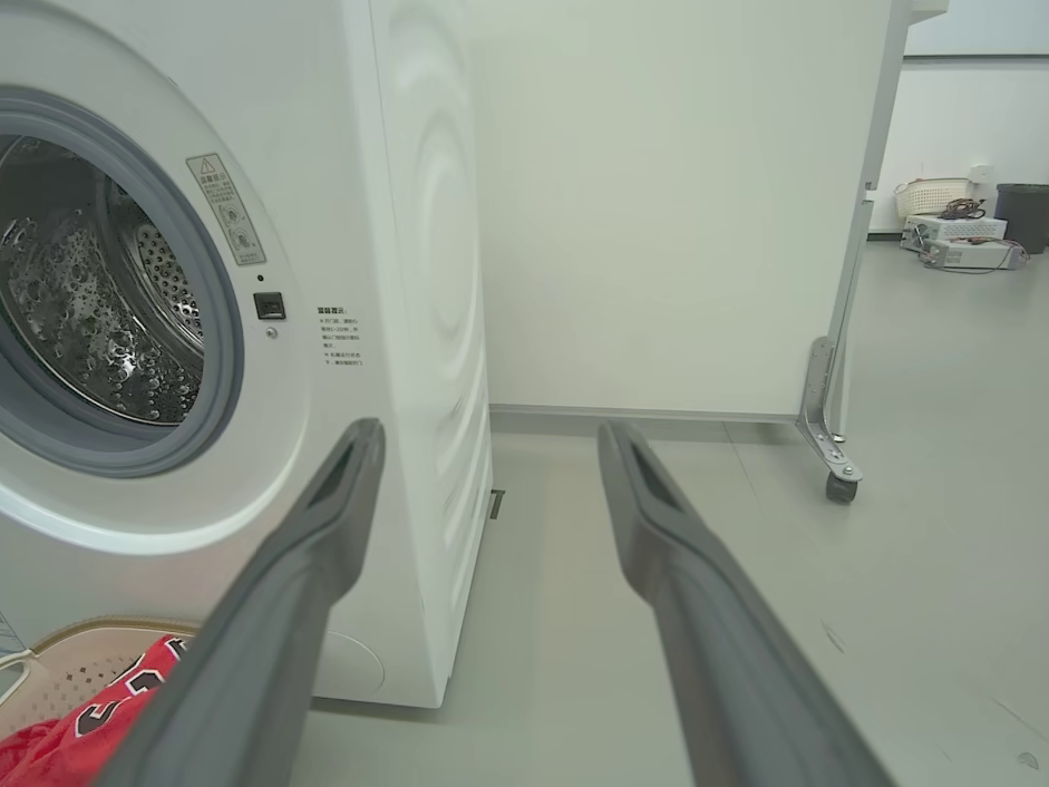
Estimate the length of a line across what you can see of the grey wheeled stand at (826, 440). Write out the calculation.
Actual size: about 26.0 cm
Opposite edges: (810, 358), (839, 503)
Size in the image = sqrt((839 - 810)^2 + (503 - 358)^2) = 148 px
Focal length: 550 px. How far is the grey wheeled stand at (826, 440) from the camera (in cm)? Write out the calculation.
Depth = focal length * actual size / size in the image = 550 * 26.0 / 148 = 96.6 cm
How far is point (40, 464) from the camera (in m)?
0.530
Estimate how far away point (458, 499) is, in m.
0.674
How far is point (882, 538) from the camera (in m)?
0.812
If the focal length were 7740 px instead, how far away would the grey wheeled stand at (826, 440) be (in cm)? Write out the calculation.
Depth = focal length * actual size / size in the image = 7740 * 26.0 / 148 = 1359.7 cm
